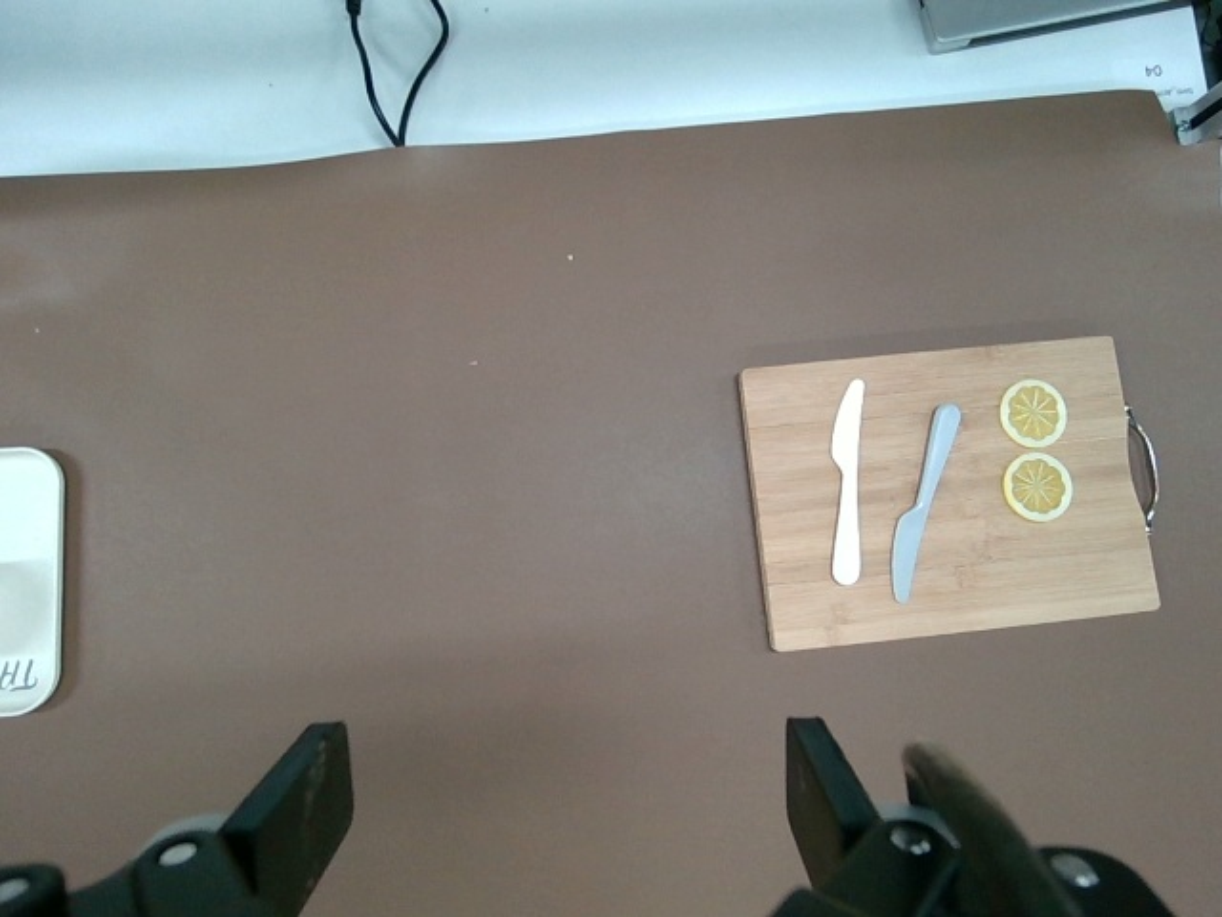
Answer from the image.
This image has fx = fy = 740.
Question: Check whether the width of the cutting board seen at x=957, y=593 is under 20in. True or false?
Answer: True

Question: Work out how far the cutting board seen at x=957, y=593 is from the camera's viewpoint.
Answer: It's roughly 61.1cm from the lens.

